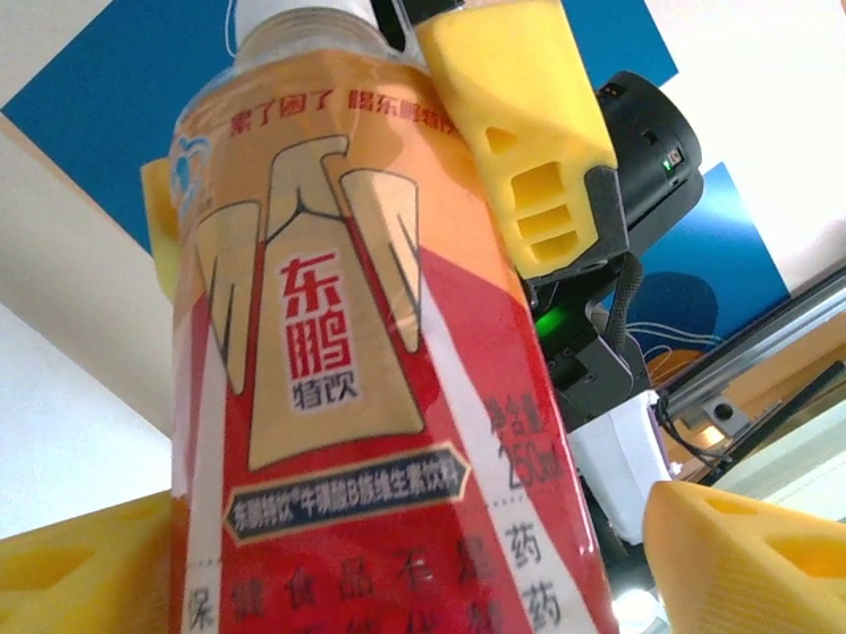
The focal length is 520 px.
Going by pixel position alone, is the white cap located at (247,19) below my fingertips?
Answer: no
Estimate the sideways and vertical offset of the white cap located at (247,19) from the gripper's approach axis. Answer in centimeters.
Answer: 3.6 centimeters to the left / 8.1 centimeters up
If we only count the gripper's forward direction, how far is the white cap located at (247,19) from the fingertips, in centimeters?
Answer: 4.7 centimeters
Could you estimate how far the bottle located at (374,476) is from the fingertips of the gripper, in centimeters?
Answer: 4.2 centimeters
